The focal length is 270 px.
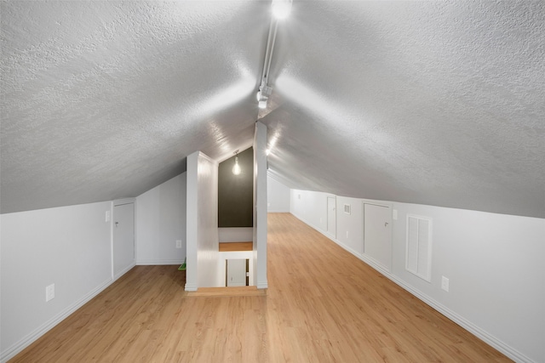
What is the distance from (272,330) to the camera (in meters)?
2.73

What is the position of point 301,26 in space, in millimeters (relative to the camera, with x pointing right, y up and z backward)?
(177, 934, -1642)

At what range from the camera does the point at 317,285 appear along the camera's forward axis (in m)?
3.97

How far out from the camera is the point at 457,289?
284 cm

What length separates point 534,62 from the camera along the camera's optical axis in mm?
1046

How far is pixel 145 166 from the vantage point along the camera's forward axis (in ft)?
10.6

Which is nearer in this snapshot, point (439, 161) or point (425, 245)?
point (439, 161)

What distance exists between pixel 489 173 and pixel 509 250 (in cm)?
93

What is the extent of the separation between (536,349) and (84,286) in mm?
4407

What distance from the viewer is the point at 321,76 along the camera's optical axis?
6.75ft

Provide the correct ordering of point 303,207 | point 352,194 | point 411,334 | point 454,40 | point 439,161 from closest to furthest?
point 454,40 < point 439,161 < point 411,334 < point 352,194 < point 303,207

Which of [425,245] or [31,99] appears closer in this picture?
[31,99]

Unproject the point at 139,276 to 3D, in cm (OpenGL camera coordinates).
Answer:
(-212, -152, -434)

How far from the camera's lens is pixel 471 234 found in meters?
2.69

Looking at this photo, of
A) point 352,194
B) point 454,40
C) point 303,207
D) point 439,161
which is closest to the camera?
point 454,40

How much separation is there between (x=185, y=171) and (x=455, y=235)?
13.8 feet

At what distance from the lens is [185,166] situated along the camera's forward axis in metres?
4.59

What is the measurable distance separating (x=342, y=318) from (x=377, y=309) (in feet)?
1.64

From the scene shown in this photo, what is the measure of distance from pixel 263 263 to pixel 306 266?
131 cm

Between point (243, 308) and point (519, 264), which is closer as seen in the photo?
point (519, 264)

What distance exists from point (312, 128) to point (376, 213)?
2.24 m

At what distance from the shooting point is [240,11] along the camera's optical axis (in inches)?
58.6

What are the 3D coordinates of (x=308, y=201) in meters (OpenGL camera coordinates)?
(1.29, -0.70, -9.70)
